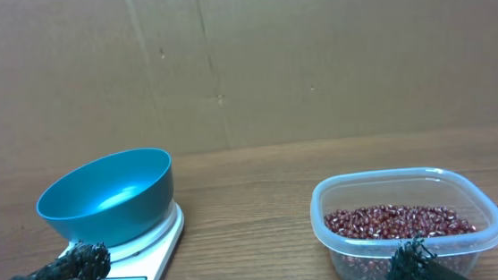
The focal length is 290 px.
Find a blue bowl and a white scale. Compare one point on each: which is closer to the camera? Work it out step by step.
Blue bowl: pixel (86, 206), depth ≈ 41.7 cm
White scale: pixel (139, 258), depth ≈ 34.5 cm
Depths: 34.5 < 41.7
Closer: white scale
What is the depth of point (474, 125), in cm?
54.9
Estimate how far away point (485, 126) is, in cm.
54.1
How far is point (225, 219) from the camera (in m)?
0.424
